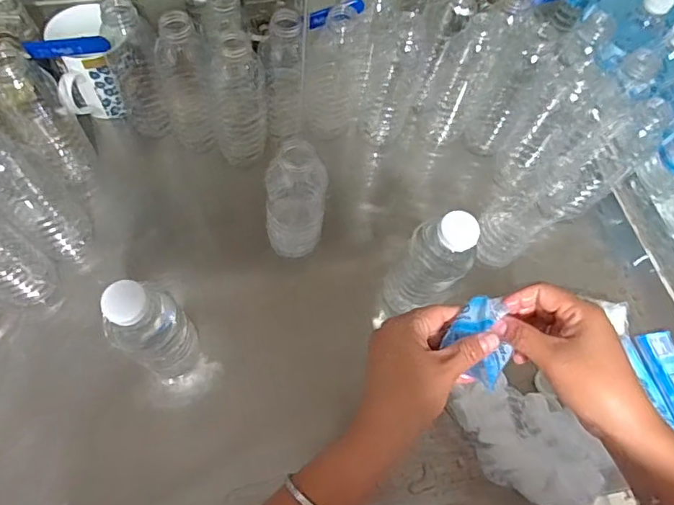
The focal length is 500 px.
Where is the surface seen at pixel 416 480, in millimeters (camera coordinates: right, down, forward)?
(73, 212, 477)

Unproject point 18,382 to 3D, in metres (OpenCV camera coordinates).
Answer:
(-0.321, 0.131, 0.493)

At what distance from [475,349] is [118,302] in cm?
25.7

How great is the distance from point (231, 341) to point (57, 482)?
198mm

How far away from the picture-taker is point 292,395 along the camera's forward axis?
51.3 cm

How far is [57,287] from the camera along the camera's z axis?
1.695 feet

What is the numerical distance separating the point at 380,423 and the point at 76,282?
38.0cm

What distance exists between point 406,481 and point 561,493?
132 mm

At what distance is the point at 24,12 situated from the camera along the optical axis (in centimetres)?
48.2

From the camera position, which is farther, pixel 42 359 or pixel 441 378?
pixel 42 359

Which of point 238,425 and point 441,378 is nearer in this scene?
point 441,378

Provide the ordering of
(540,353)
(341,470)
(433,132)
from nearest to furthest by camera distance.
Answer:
(341,470), (540,353), (433,132)

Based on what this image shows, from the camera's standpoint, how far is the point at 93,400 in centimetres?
49.3

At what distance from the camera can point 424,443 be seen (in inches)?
19.32

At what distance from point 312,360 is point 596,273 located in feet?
1.13

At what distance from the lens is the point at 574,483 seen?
44.7 centimetres

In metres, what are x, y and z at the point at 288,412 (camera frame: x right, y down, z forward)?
(-0.050, 0.160, 0.505)

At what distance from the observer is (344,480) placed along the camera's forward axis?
329 mm

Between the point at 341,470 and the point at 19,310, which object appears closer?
the point at 341,470

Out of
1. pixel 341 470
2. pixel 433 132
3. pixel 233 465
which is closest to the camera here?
pixel 341 470

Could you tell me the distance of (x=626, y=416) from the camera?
1.141 ft

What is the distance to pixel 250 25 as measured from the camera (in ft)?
1.73

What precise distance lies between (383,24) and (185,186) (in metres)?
0.33
